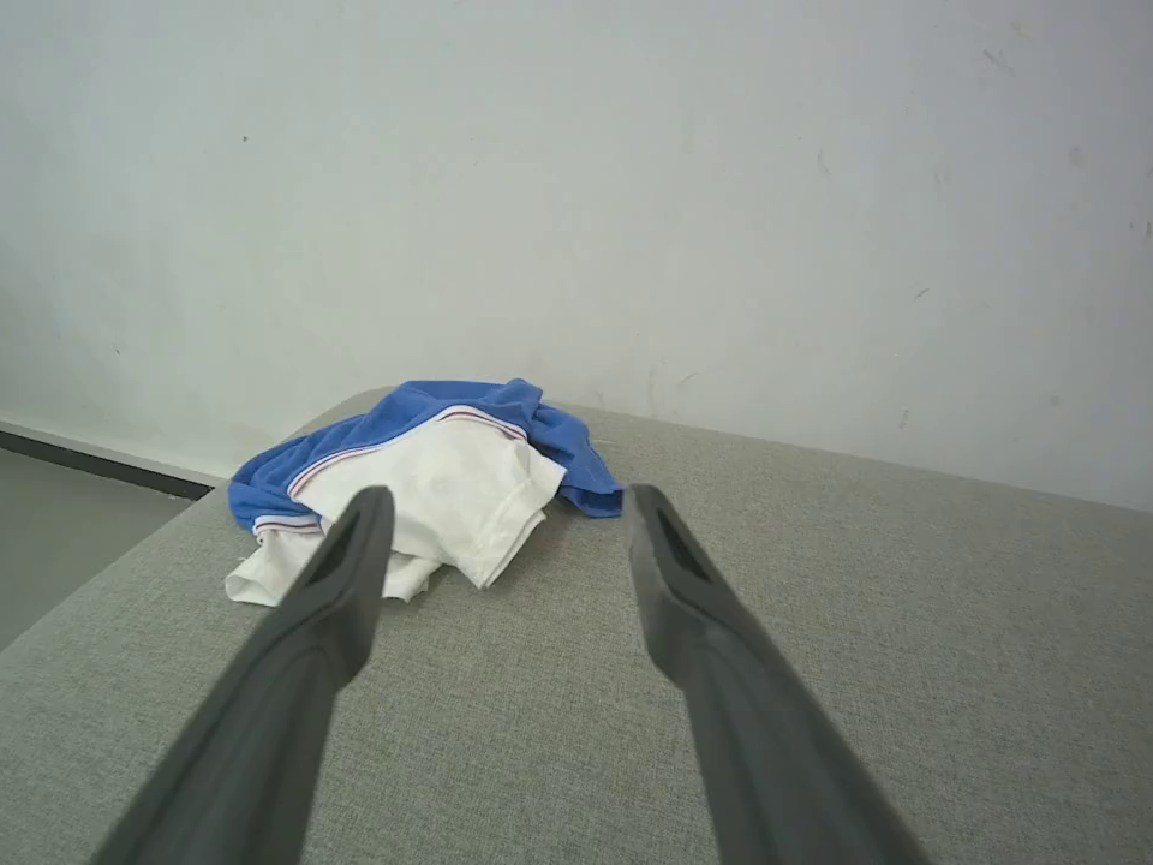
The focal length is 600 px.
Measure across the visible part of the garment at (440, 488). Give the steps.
True span ≈ 25.1 cm
Edge pixels: (229, 498), (615, 481)
Span in pixels = √((615 − 229)² + (498 − 481)²) = 386 px
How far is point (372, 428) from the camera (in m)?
0.397
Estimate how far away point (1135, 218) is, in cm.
47.8
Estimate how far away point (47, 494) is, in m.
1.035
